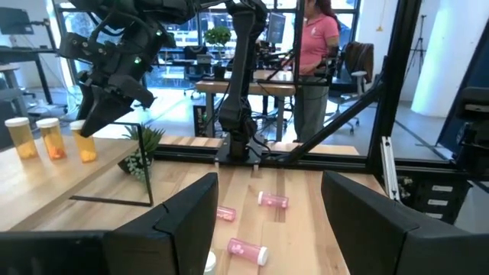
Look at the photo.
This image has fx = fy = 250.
### Suppose the image is rotated so its right edge becomes the top edge. Would the pink bottle at (254, 252) be above or below the white cap at (19, 121)?
Above.

### If the camera pans right, will the white cap at (19, 121) drift toward the middle of the frame?
No.

